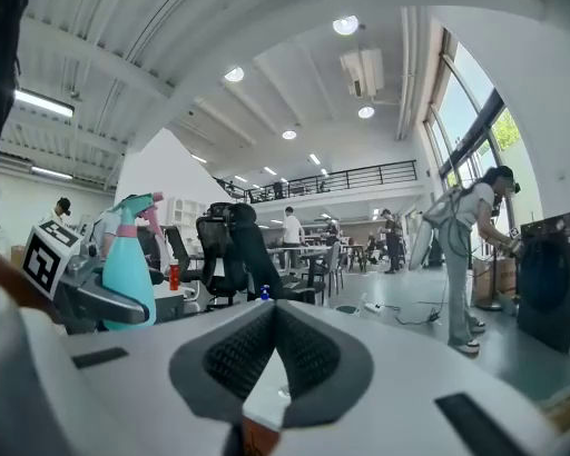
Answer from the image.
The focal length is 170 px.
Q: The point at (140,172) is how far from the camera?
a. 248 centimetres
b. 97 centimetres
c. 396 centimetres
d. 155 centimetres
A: a.
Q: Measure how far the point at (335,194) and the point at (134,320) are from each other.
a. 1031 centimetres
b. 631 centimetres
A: b.
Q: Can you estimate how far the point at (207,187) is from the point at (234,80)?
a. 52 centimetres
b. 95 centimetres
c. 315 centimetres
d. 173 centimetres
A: c.
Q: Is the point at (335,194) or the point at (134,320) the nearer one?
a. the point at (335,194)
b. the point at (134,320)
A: b.
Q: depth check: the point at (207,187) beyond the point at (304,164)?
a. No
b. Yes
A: a.
